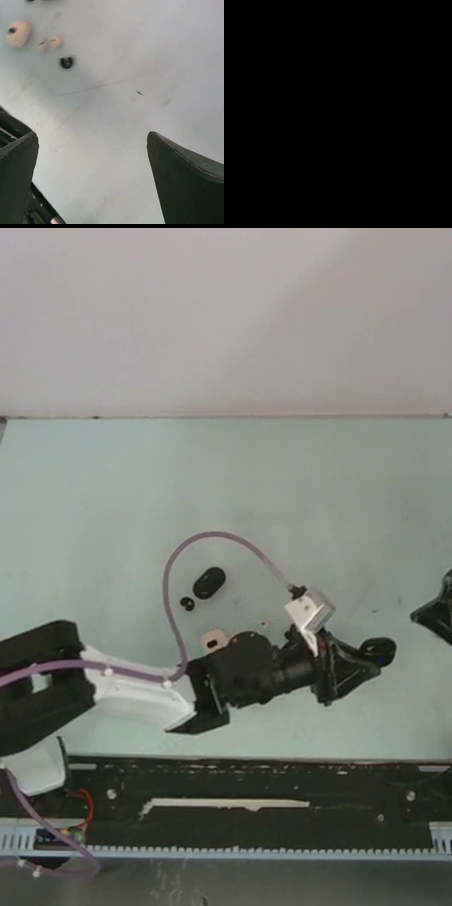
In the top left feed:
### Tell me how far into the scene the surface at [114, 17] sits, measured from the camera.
15.4 inches from the camera.

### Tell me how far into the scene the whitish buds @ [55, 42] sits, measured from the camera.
15.6 inches from the camera.

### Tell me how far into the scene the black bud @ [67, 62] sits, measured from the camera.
15.0 inches from the camera.

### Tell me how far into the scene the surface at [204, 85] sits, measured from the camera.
13.8 inches from the camera.

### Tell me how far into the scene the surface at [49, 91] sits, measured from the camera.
15.0 inches from the camera.

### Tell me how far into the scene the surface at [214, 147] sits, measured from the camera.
13.1 inches from the camera.

